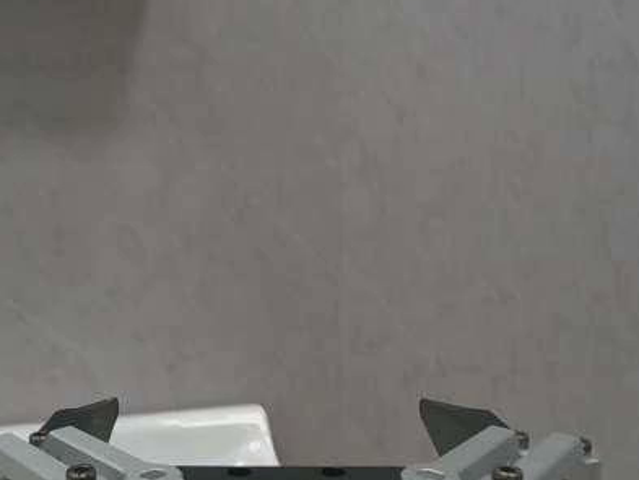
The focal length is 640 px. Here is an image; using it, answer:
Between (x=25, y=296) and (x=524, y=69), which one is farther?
(x=524, y=69)

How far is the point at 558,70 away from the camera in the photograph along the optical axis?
0.65 m

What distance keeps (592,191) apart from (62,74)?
1.699 ft

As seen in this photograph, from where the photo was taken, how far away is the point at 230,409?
564mm

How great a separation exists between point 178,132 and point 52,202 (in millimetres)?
120

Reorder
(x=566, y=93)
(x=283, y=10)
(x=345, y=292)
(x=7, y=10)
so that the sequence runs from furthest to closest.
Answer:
(x=566, y=93) → (x=345, y=292) → (x=283, y=10) → (x=7, y=10)

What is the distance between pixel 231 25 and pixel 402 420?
40.4cm

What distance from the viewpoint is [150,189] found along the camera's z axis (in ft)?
1.75

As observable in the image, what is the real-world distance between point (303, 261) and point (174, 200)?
0.13 meters

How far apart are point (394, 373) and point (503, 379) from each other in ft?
0.40

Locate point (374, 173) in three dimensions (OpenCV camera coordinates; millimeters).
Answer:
(49, -61, 599)

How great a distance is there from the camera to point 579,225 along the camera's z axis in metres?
0.68

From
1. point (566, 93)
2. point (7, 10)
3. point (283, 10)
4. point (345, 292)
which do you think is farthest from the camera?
point (566, 93)

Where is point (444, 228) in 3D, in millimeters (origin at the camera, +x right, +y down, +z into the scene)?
(118, -10, 628)

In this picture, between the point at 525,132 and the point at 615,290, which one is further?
the point at 615,290

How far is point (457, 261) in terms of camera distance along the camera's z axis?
0.64m

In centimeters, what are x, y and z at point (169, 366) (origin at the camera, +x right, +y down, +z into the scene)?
(-13.4, 11.4, 55.4)

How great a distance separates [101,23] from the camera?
0.51 metres

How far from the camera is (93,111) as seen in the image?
511 millimetres

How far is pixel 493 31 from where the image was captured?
622 mm

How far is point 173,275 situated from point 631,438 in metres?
0.53

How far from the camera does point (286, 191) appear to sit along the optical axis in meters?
0.57
